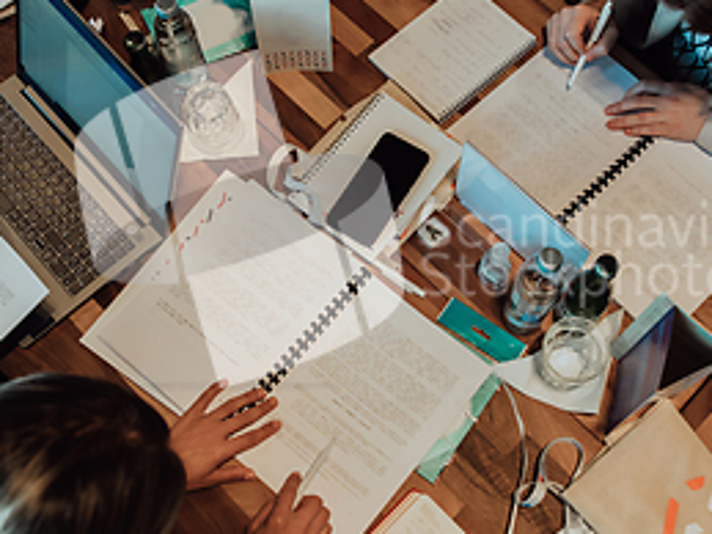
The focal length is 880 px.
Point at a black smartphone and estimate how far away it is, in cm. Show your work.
Pixel: (377, 188)
Opposite edges: (345, 235), (410, 144)
Size in pixels = sqrt((410 - 345)^2 + (235 - 144)^2) = 112 px
Actual size ≈ 13.2 cm
Depth = focal length * actual size / size in pixels = 880 * 13.2 / 112 = 103.7 cm
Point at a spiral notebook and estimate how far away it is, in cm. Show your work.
Pixel: (292, 348)
Opposite edges: (155, 254), (432, 441)
Size in pixels = sqrt((432 - 155)^2 + (441 - 254)^2) = 334 px
Actual size ≈ 38.5 cm
Depth = focal length * actual size / size in pixels = 880 * 38.5 / 334 = 101.4 cm
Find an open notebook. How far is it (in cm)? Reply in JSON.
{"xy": [619, 183], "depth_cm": 110.5}
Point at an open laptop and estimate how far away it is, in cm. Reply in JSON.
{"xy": [64, 152], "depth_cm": 107.6}
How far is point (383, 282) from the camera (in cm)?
104.3
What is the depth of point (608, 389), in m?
1.015
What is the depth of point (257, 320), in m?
1.023
